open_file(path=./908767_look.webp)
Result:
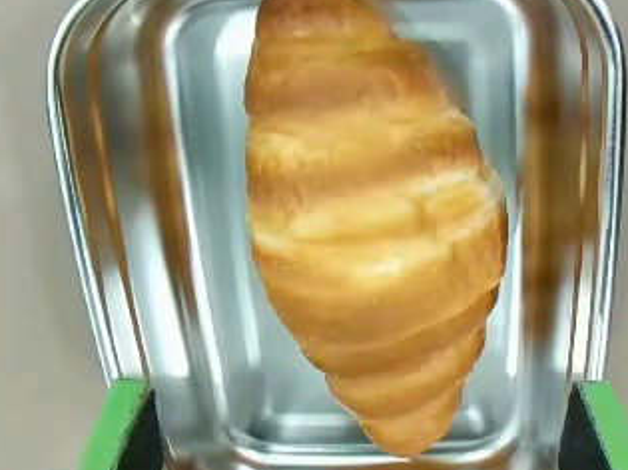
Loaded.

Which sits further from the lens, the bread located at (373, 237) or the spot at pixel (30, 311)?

the spot at pixel (30, 311)

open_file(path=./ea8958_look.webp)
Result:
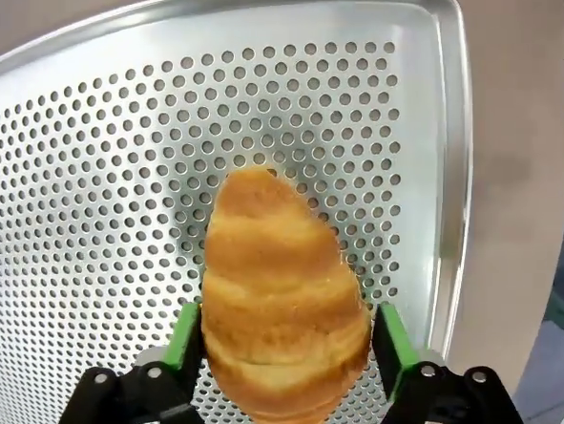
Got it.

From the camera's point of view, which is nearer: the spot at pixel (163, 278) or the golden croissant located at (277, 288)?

the golden croissant located at (277, 288)

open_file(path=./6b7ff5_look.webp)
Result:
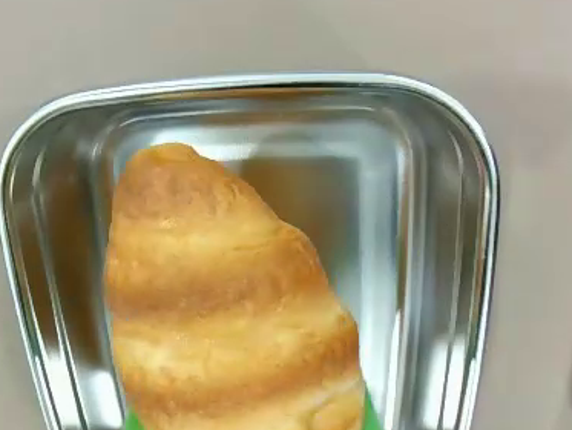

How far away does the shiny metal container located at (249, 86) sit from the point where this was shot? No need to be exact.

12 cm

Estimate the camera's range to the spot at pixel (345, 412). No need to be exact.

11 cm

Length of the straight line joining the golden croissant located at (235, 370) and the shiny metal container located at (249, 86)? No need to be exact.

6 cm

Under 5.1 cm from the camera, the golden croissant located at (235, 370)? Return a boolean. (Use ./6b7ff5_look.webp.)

false

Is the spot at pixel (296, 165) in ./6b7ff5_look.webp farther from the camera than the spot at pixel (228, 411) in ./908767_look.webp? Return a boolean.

false

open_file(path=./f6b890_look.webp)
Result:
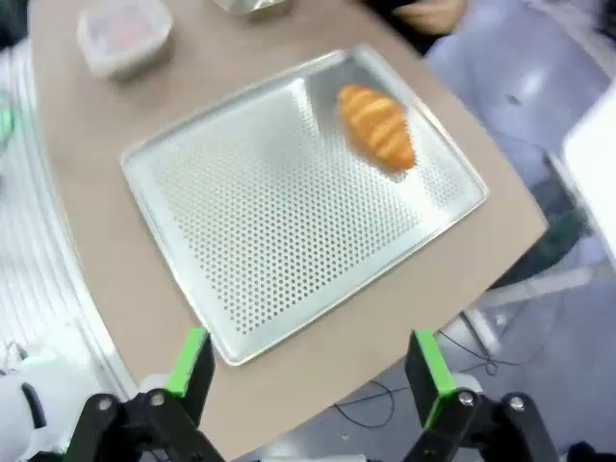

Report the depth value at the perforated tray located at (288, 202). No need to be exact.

42 cm

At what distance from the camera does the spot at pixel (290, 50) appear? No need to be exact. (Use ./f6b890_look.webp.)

49 cm

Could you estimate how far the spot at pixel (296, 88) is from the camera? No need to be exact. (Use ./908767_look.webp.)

17 cm

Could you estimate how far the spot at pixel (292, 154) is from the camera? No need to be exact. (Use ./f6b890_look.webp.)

44 cm

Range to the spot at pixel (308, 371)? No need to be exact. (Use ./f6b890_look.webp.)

38 cm

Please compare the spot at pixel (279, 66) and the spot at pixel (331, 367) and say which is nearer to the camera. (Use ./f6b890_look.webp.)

the spot at pixel (331, 367)

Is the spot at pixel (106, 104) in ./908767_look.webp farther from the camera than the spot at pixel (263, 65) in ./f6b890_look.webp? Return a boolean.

false

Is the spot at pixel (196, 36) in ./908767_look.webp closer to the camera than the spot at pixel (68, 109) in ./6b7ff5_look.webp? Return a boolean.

false

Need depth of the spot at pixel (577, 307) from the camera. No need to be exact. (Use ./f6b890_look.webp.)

137 cm

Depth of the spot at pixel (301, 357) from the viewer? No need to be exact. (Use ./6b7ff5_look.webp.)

10 cm

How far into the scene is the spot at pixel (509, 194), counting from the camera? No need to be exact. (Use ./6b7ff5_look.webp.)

19 cm

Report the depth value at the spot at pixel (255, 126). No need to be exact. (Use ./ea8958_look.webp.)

14 cm

